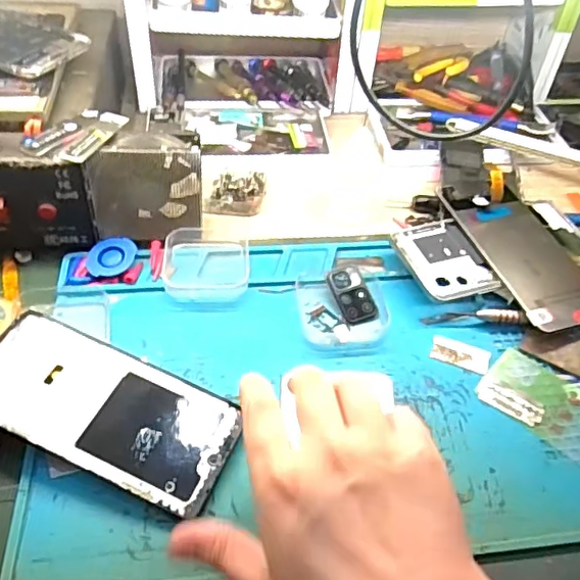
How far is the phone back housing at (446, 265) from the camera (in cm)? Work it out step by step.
Edges: (392, 236), (501, 286)
True size ~ 9.2 cm
Size in the image = sqrt((501 - 392)**2 + (286 - 236)**2) = 120 px
Focal length ~ 580 px
Depth = focal length * true size / size in the image = 580 * 9.2 / 120 = 44.5 cm
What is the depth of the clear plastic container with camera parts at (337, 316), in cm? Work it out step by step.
Edges: (298, 310), (388, 311)
True size ~ 6.5 cm
Size in the image = sqrt((388 - 298)**2 + (311 - 310)**2) = 90 px
Depth = focal length * true size / size in the image = 580 * 6.5 / 90 = 41.9 cm
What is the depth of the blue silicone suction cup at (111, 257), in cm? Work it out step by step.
Edges: (86, 257), (136, 257)
True size ~ 3.8 cm
Size in the image = 136 - 86 = 50 px
Depth = focal length * true size / size in the image = 580 * 3.8 / 50 = 44.1 cm
